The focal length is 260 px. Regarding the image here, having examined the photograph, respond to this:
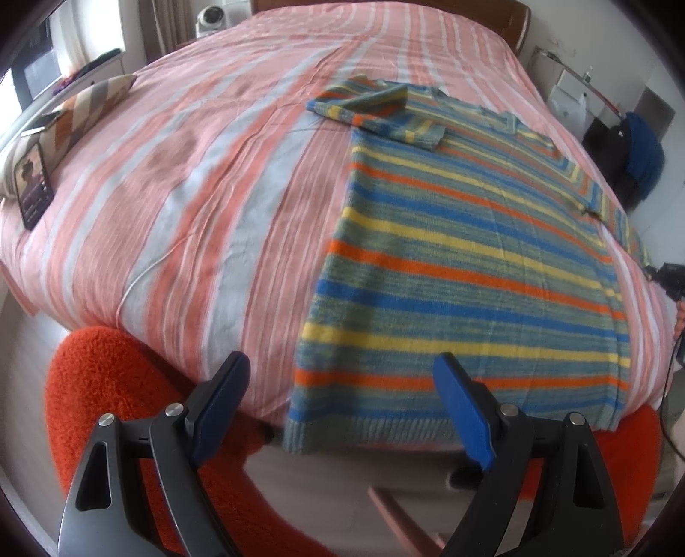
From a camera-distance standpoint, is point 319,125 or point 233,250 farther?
point 319,125

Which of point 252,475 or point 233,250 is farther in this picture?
point 252,475

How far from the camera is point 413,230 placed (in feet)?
0.612

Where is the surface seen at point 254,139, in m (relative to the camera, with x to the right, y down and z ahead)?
(-0.086, -0.145, 0.228)

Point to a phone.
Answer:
(34,184)

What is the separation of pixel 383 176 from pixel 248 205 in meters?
0.114

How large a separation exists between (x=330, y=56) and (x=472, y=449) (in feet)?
2.088

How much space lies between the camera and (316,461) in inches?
20.86

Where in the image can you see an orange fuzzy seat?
(107,385)

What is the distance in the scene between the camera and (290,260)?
0.565 ft

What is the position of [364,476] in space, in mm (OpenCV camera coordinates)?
(58, 475, 516)

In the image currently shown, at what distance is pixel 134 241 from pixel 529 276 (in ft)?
1.080

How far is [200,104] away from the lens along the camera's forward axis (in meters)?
0.273

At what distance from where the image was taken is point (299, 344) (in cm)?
15.4

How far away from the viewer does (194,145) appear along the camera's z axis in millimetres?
224

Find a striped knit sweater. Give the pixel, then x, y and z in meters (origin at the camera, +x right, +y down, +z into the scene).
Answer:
[463, 256], at (0.091, -0.019, 0.181)

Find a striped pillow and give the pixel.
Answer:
(86,112)

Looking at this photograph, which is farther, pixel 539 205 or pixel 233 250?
pixel 539 205

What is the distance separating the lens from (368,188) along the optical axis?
0.200 m

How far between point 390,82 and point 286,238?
0.384 meters

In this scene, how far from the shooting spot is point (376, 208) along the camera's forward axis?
192mm
